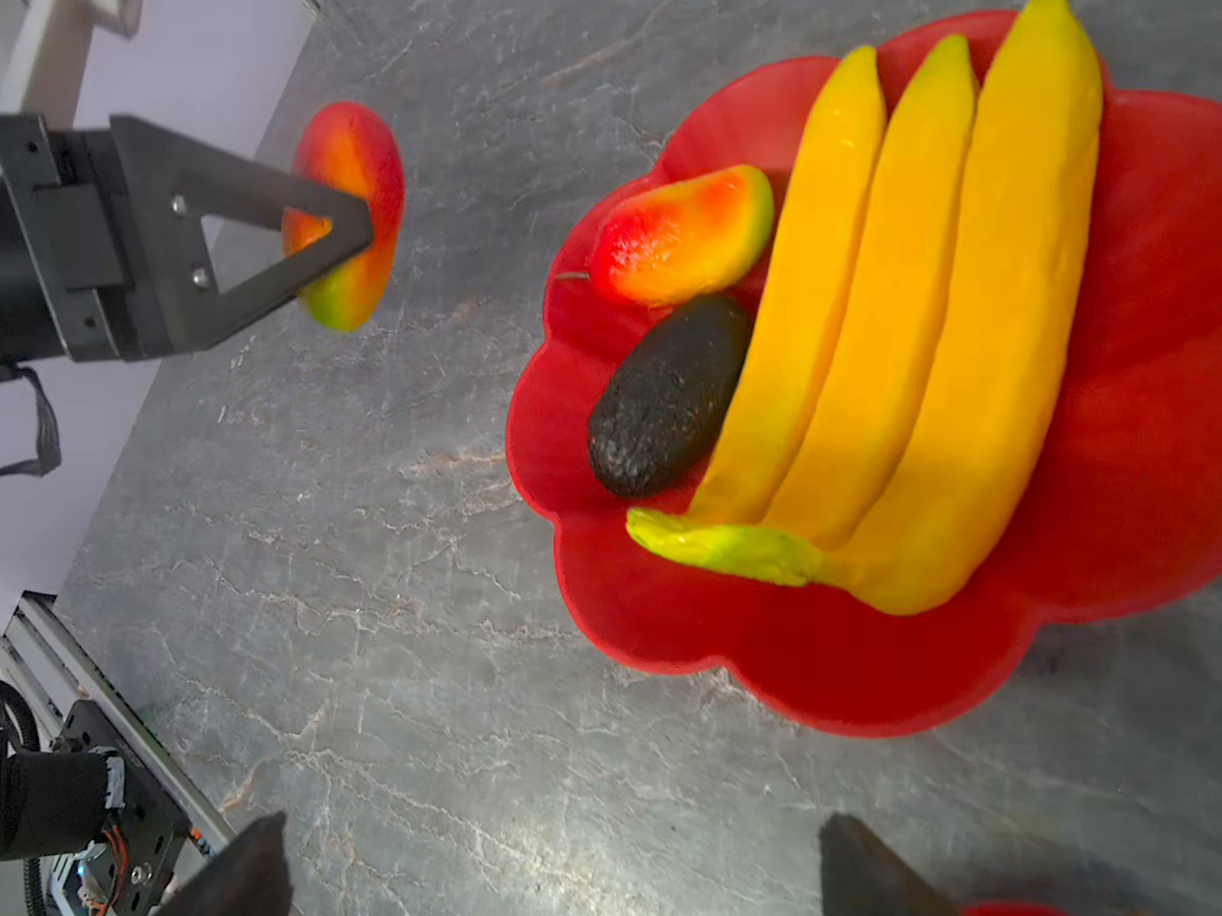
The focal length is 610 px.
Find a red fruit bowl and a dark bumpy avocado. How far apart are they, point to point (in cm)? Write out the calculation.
Red fruit bowl: at (1157, 486), depth ≈ 17.0 cm
Dark bumpy avocado: at (655, 422), depth ≈ 24.6 cm
Difference across the image ≈ 13.0 cm
Depth difference = 24.6 - 17.0 = 7.6 cm
Straight-line distance = √(difference across the image² + depth difference²) = √(13.0² + 7.6²) = 15.1 cm
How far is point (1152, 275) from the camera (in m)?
0.19
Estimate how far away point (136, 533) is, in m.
0.56
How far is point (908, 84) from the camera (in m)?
0.23
